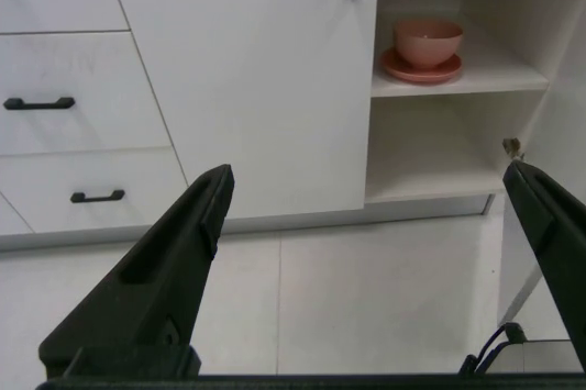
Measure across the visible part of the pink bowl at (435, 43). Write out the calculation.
Real span: about 12.4 cm
Endpoints: (395, 43), (459, 43)
Apparent span = 459 - 395 = 64 px
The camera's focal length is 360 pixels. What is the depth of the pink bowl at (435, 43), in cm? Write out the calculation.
Distance = focal length * real span / apparent span = 360 * 12.4 / 64 = 69.8 cm
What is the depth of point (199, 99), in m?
0.640
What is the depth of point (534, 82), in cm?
72.8
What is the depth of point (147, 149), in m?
0.690
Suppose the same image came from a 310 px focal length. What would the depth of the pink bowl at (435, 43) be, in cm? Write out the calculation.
Distance = focal length * real span / apparent span = 310 * 12.4 / 64 = 60.1 cm
